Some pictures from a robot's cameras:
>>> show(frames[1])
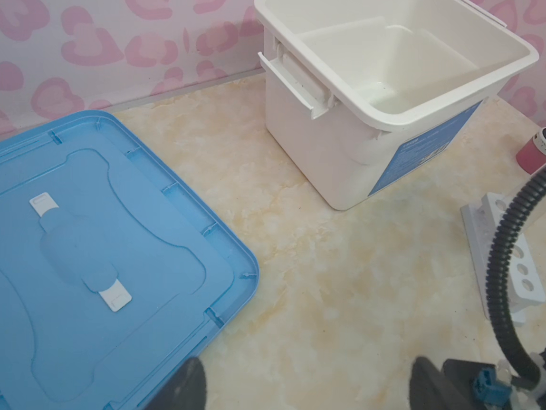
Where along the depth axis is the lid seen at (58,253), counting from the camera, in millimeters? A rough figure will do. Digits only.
351

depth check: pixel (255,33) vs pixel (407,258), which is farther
pixel (255,33)

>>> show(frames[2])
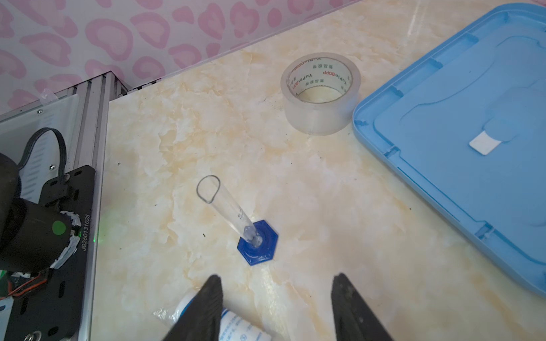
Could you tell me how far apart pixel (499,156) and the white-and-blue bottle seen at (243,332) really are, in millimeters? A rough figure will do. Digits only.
297

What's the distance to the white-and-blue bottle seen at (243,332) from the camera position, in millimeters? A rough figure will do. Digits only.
183

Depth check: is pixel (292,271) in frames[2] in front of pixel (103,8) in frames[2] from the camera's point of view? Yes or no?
Yes.

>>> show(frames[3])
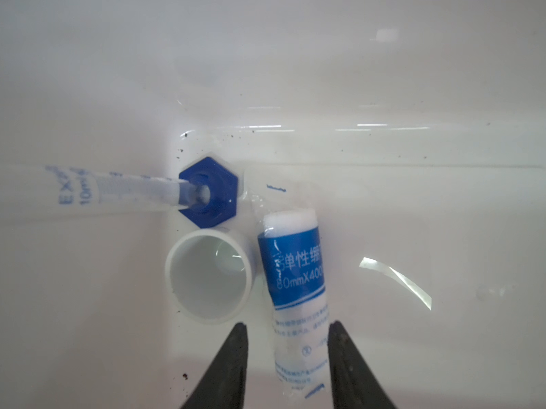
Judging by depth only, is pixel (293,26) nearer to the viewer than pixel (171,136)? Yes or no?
Yes.

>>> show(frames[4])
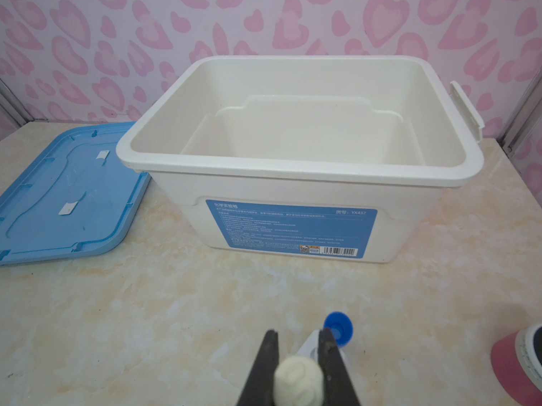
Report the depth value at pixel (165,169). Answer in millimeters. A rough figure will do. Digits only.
222

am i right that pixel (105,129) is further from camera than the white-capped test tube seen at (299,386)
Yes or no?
Yes.

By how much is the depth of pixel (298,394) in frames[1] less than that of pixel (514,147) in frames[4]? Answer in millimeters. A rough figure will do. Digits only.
146

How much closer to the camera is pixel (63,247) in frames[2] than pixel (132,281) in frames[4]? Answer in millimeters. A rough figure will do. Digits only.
94

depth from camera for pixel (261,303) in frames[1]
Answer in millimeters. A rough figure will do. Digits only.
348

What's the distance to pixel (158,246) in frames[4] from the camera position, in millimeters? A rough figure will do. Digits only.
382

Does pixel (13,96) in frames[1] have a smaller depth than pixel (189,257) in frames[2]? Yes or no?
No.

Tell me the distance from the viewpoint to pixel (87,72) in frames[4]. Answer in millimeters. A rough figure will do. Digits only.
600

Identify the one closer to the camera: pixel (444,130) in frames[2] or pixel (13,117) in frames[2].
pixel (444,130) in frames[2]

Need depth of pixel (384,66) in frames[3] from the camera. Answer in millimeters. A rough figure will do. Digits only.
124

